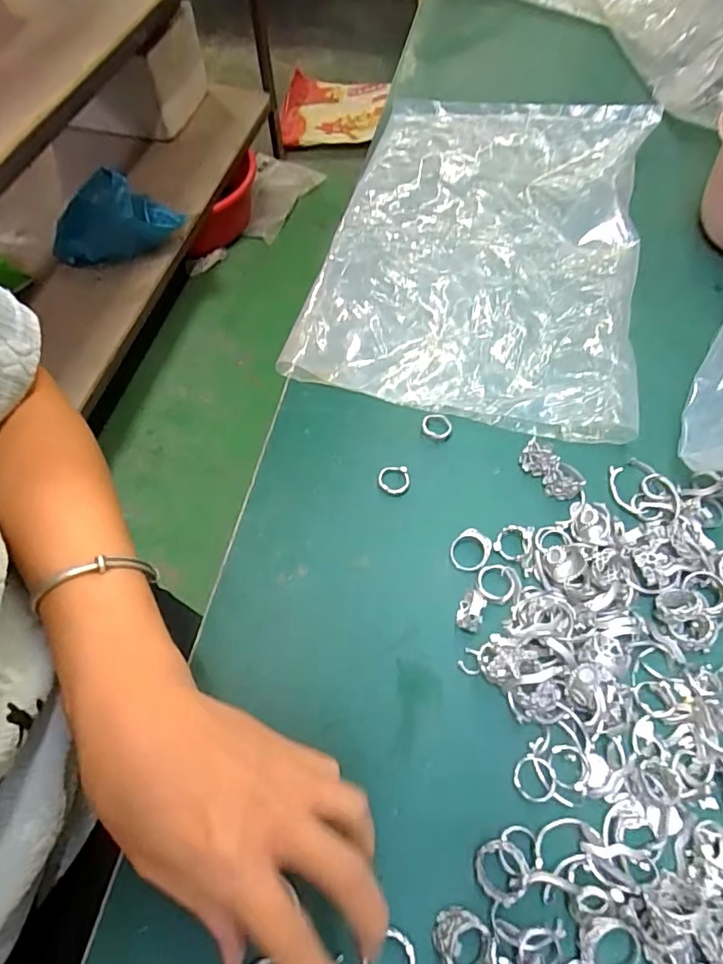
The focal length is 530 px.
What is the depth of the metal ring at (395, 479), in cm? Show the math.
Endpoints: (377, 481), (410, 481)
Physical size: about 2.2 cm
Size in the image = 410 - 377 = 33 px
Depth = focal length * physical size / size in the image = 530 * 2.2 / 33 = 35.3 cm
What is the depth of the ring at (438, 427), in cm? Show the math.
Endpoints: (421, 427), (452, 427)
Physical size: about 2.1 cm
Size in the image = 452 - 421 = 31 px
Depth = focal length * physical size / size in the image = 530 * 2.1 / 31 = 35.9 cm
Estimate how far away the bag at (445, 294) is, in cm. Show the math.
Endpoints: (277, 361), (636, 361)
Physical size: about 29.9 cm
Size in the image = 636 - 277 = 359 px
Depth = focal length * physical size / size in the image = 530 * 29.9 / 359 = 44.1 cm
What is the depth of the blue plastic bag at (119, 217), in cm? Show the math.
Endpoints: (81, 186), (167, 242)
Physical size: about 21.7 cm
Size in the image = sqrt((167 - 81)^2 + (242 - 186)^2) = 103 px
Depth = focal length * physical size / size in the image = 530 * 21.7 / 103 = 111.7 cm
